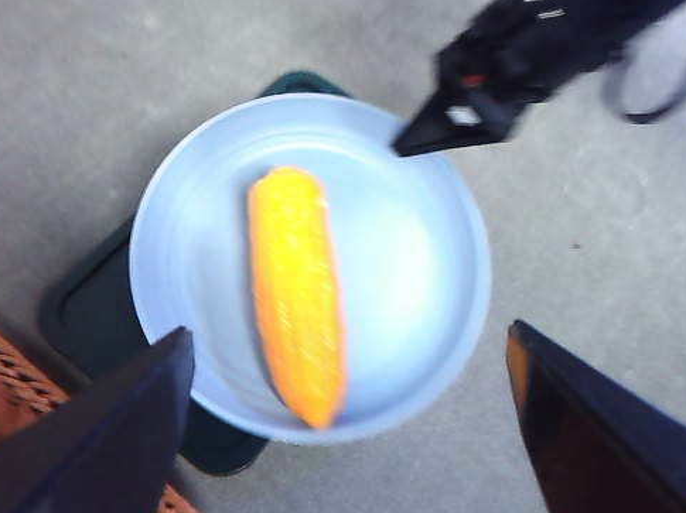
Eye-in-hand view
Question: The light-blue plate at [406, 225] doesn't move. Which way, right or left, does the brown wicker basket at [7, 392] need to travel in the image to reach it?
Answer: right

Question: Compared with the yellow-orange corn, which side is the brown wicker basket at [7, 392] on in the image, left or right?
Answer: left

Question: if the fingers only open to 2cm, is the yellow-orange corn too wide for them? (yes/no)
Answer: Yes.

